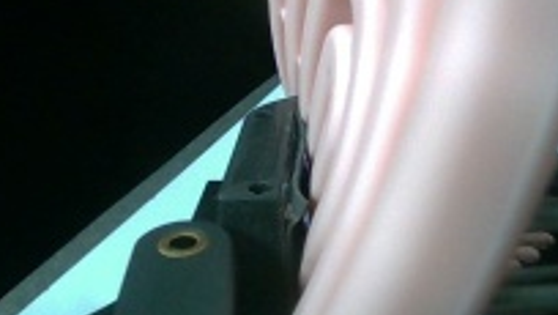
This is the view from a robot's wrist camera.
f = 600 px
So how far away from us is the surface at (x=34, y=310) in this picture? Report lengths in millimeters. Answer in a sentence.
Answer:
I'd estimate 548 mm.
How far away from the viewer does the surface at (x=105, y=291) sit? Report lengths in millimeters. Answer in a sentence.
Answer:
It's about 540 mm away.
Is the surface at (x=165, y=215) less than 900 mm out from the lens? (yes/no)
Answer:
yes
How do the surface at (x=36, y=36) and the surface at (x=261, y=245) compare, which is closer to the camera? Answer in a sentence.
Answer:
The surface at (x=261, y=245) is closest.
